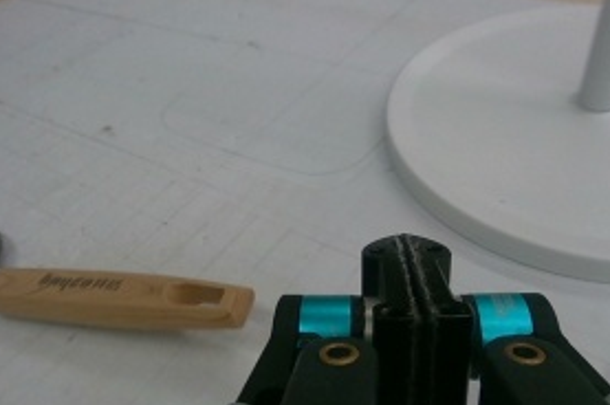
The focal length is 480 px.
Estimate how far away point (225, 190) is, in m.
0.24
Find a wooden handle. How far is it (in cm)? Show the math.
Pixel: (104, 298)
Endpoints: (111, 327), (114, 274)
Size in the image = sqrt((114 - 111)**2 + (327 - 274)**2) = 53 px
Real size ~ 2.0 cm
Depth = focal length * real size / size in the image = 480 * 2.0 / 53 = 18.1 cm
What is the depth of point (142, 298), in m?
0.17
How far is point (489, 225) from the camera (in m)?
0.19
